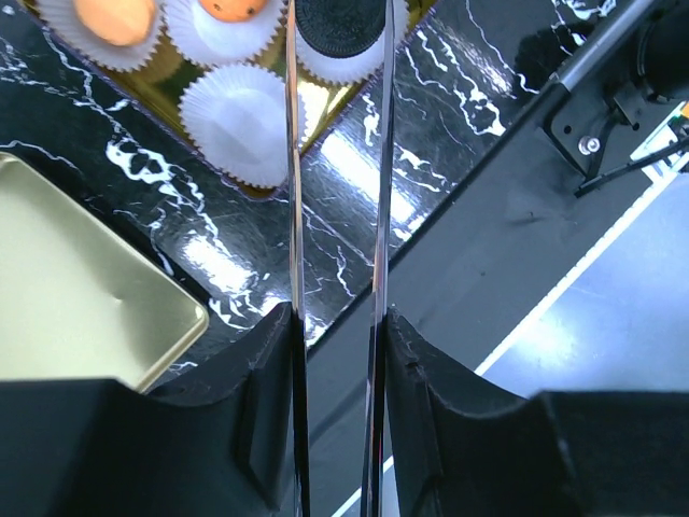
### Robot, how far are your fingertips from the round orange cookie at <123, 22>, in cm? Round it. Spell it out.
Twenty-two centimetres.

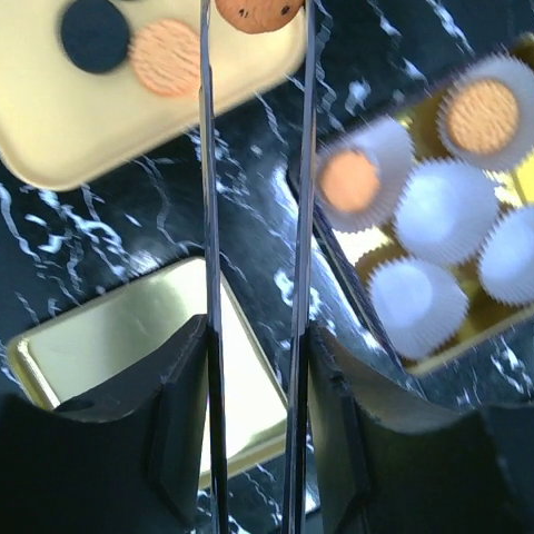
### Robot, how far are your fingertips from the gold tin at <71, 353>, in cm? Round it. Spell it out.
Twenty-four centimetres.

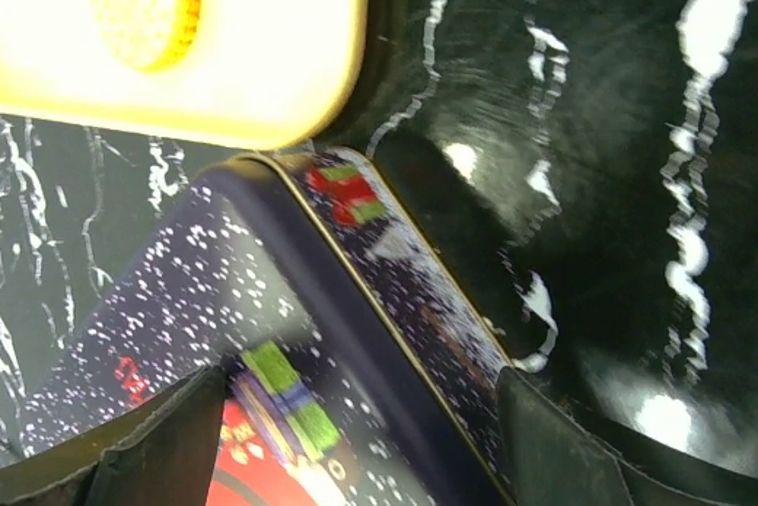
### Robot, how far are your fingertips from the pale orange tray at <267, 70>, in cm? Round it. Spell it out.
Eleven centimetres.

